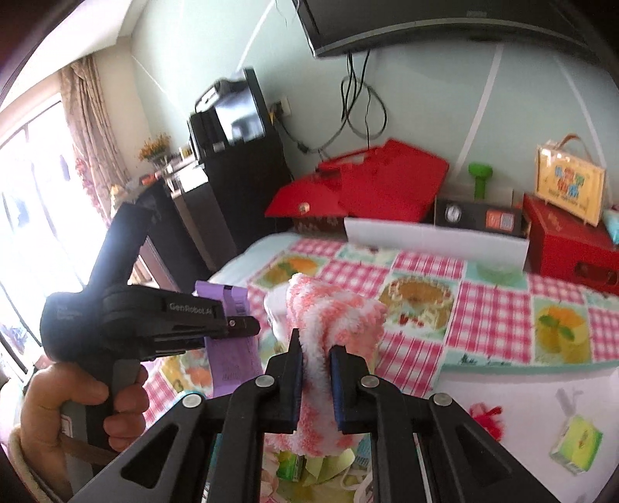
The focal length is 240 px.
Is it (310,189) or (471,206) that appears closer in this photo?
(471,206)

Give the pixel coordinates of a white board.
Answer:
[522,425]

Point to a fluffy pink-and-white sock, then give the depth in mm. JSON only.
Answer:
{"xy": [329, 325], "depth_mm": 111}

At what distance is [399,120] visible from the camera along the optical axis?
0.57 m

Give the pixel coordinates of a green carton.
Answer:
(576, 441)

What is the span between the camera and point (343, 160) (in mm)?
641

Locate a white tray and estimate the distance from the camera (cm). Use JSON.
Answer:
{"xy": [433, 236], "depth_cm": 41.5}

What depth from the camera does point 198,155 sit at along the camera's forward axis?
66.9cm

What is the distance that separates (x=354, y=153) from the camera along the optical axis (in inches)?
24.68

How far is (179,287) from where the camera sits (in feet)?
2.35

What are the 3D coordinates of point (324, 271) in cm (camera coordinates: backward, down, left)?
(-44.4, -0.2, -1.9)

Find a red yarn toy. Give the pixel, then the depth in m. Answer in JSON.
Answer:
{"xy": [489, 416], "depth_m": 0.142}

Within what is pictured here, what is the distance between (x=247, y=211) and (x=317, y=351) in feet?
2.39

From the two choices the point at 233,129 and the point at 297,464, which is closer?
the point at 297,464

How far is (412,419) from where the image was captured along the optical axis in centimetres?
6.2

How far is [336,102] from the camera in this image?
25.32 inches

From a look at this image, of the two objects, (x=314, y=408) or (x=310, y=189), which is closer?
(x=314, y=408)

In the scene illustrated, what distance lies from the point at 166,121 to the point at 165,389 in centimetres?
192.9

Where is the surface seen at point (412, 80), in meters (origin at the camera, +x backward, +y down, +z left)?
(-0.465, -0.546, -0.279)

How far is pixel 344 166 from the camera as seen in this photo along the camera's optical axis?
50.3 centimetres

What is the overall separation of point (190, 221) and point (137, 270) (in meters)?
1.47

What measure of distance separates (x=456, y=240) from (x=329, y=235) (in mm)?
433
